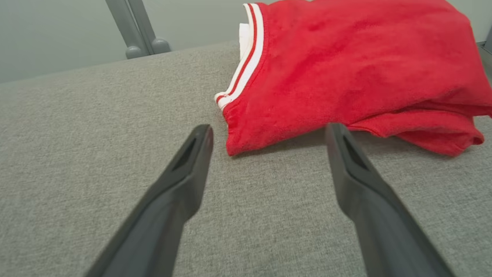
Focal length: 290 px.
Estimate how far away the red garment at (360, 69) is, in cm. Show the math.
Physical size ≈ 18.2 cm
Edge pixels: (237, 69), (483, 70)
Size in the image = √((483 - 237)² + (70 - 69)²) = 246 px
Distance = focal length × physical size / size in the image = 290 × 18.2 / 246 = 21.5 cm
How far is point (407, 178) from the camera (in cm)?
19.3
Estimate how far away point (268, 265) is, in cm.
16.2
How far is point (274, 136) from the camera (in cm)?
20.7
